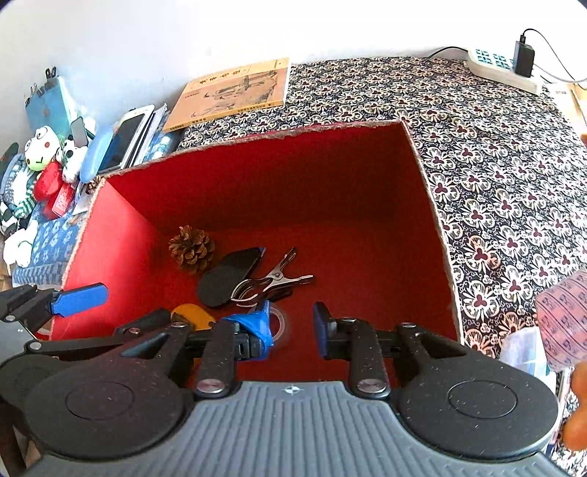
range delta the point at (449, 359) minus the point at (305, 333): -18 cm.
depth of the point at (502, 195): 25 cm.
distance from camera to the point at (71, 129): 48 cm.
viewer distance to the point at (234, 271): 27 cm.
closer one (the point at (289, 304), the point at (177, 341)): The point at (177, 341).
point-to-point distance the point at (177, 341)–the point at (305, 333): 17 cm.
